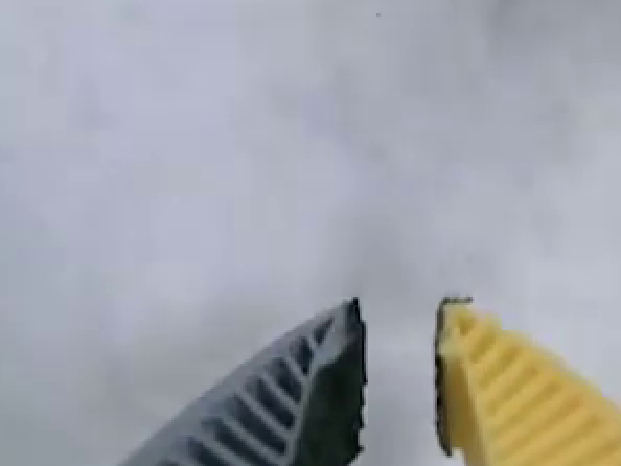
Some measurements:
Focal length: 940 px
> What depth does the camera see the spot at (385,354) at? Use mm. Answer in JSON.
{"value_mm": 196}
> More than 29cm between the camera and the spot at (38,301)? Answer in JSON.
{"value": false}
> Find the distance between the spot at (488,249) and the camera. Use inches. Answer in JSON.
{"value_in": 7.6}
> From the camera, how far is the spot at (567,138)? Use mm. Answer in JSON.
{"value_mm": 193}
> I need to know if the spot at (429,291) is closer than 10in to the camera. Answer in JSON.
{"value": true}
